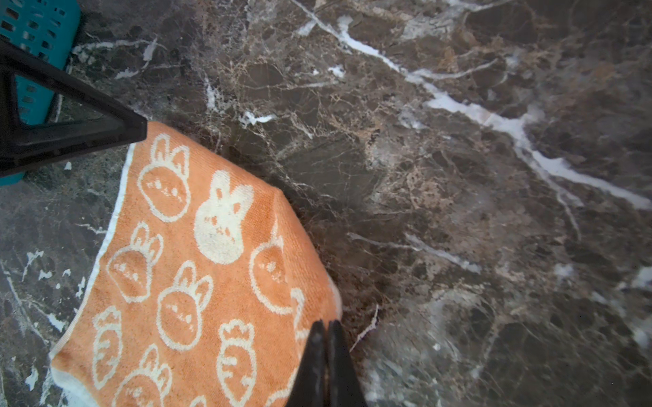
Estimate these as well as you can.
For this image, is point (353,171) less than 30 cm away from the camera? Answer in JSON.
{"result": true}
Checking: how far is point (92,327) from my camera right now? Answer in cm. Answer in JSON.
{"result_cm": 20.8}
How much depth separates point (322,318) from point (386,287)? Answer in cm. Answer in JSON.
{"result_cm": 3.8}
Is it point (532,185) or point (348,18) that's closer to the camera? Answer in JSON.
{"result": "point (532,185)"}
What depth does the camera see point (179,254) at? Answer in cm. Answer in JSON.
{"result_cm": 18.9}
